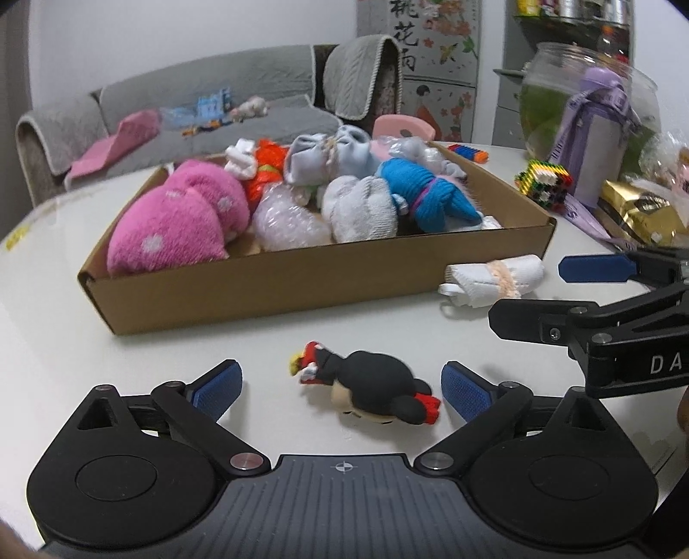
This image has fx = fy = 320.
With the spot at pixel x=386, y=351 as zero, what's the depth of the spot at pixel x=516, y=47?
789 millimetres.
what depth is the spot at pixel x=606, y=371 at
72 millimetres.
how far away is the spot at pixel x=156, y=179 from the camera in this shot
283 millimetres.
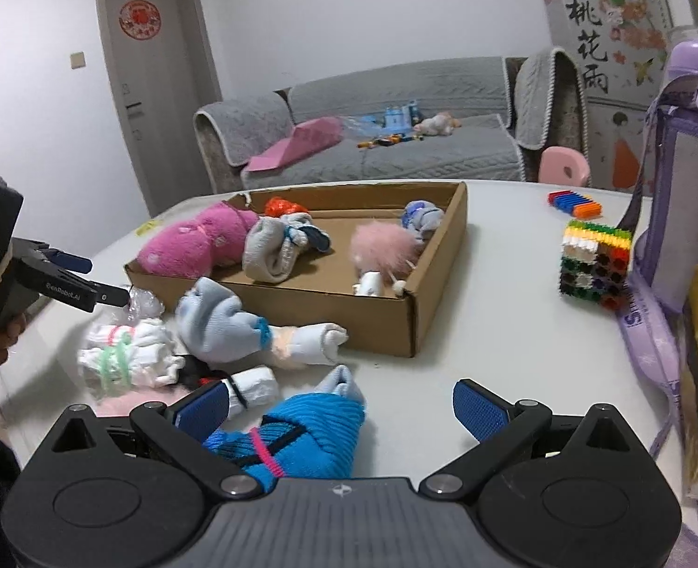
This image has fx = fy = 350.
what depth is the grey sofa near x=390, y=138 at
1334 millimetres.
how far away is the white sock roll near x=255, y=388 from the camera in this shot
190 millimetres.
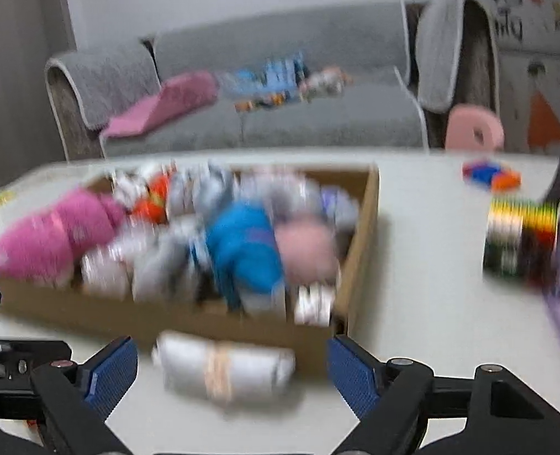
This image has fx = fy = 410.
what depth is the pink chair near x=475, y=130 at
794 millimetres.
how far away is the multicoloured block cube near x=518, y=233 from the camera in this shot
243 millimetres.
